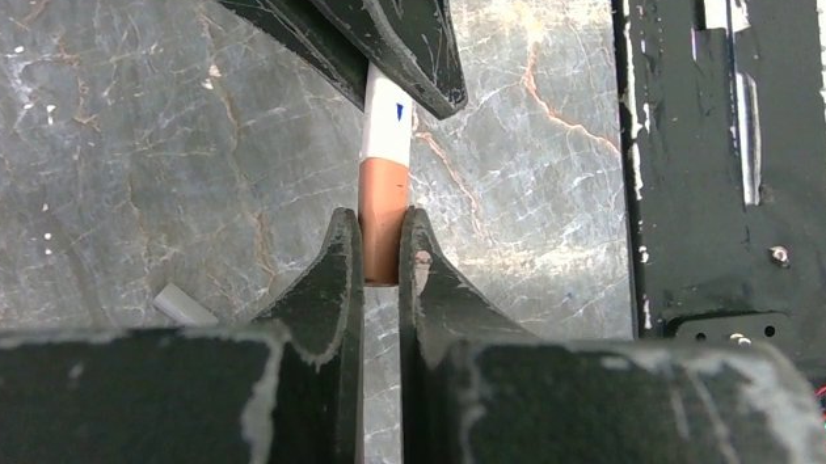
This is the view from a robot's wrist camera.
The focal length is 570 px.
Operator: Can you estimate how wide the white-barrelled pen located at (386,143) actually is?
a: 90 millimetres b: 23 millimetres c: 46 millimetres d: 12 millimetres
Robot: d: 12 millimetres
Operator: Give the depth of the white-barrelled pen located at (386,143) relative to the camera.
a: 138 millimetres b: 58 millimetres c: 213 millimetres d: 90 millimetres
Robot: a: 138 millimetres
